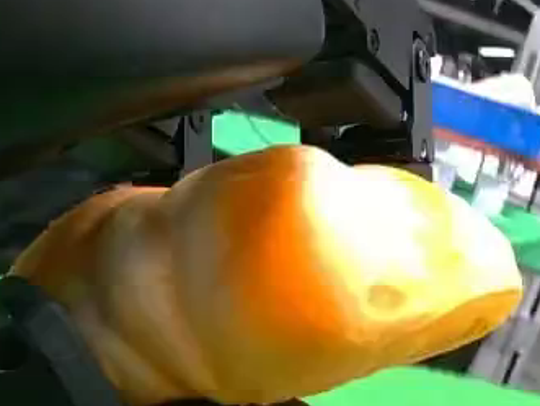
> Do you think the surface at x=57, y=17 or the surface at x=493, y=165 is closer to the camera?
the surface at x=57, y=17
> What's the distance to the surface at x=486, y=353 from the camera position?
about 988 millimeters
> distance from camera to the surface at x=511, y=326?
about 974 millimeters
